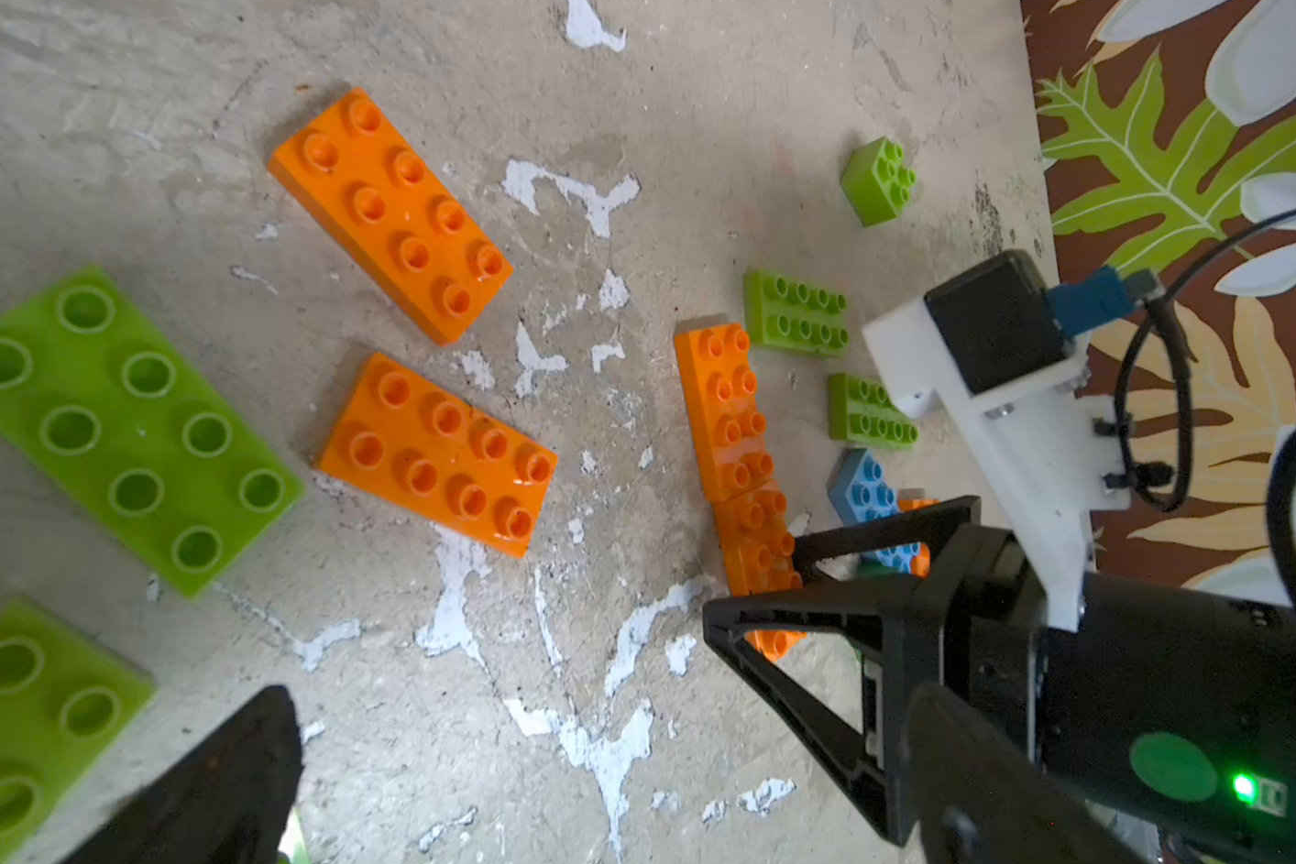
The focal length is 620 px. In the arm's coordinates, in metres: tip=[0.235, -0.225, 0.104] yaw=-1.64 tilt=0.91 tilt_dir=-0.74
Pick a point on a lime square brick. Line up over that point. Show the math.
Lime square brick: pixel (75, 377)
Where the gripper would land: (391, 631)
Error right in the image: about -0.072 m
Error up in the image: about 0.055 m
Image right, in the arm's axes = (cos(yaw), sin(yaw)) = (cos(-1.64), sin(-1.64)) = (-0.069, -0.998)
Image up, in the arm's axes = (-sin(yaw), cos(yaw)) = (0.998, -0.069)
Move = error right * image right + error up * image up = -0.072 * (-0.069, -0.998) + 0.055 * (0.998, -0.069) = (0.060, 0.068) m
Target = tip + move = (0.235, -0.225) + (0.060, 0.068) = (0.295, -0.157) m
Length of the move = sqrt(0.060^2 + 0.068^2) = 0.091 m
Lined up before the move (within 0.02 m)? 0.091 >= 0.02, so no
